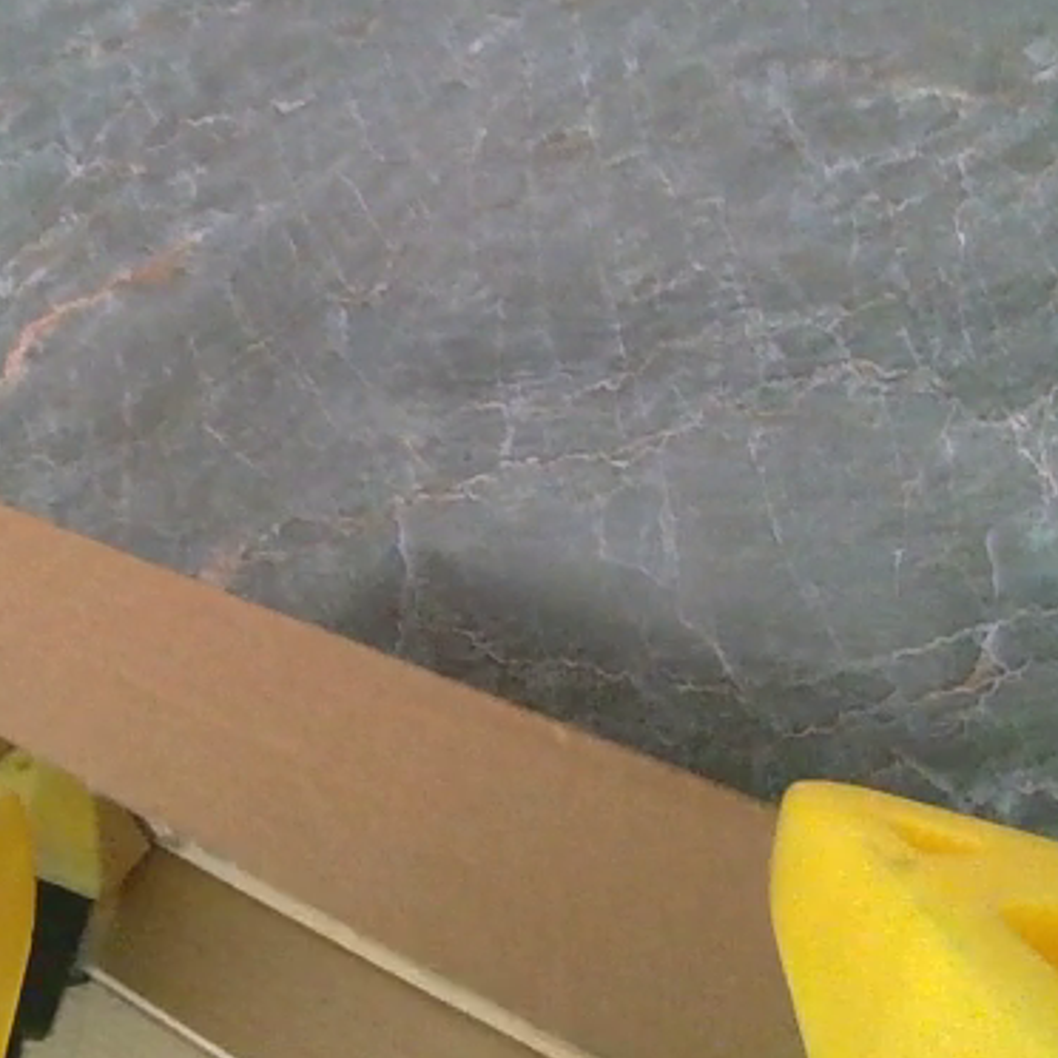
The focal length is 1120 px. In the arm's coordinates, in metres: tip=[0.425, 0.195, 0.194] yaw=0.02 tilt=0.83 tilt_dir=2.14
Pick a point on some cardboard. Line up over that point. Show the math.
Cardboard: pixel (558, 880)
Spot straight below the gripper: (652, 771)
Error right in the picture ≈ -0.009 m
Error up in the picture ≈ -0.013 m
Picture right, in the arm's axes = (cos(yaw), sin(yaw)) = (cos(0.02), sin(0.02)) = (1.000, 0.020)
Picture up, in the arm's axes = (-sin(yaw), cos(yaw)) = (-0.020, 1.000)
Move = error right × picture right + error up × picture up = -0.009 × (1.000, 0.020) + (-0.013) × (-0.020, 1.000) = (-0.009, -0.013) m
Goal = tip + move = (0.425, 0.195) + (-0.009, -0.013) = (0.416, 0.182) m
Length of the move = √((-0.009)² + (-0.013)²) = 0.016 m
Already lined up (within 0.02 m)? 0.016 < 0.02, so yes
